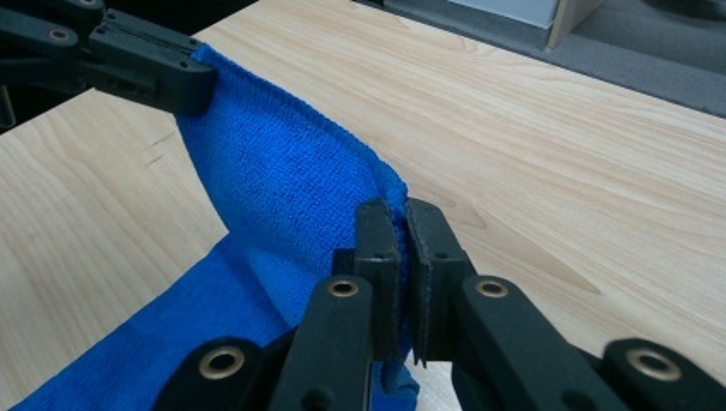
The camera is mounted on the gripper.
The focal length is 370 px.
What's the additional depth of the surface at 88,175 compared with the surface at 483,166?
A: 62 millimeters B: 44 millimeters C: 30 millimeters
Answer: B
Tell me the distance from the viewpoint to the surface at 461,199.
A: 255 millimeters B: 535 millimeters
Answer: A
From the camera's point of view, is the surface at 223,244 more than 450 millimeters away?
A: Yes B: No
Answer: B
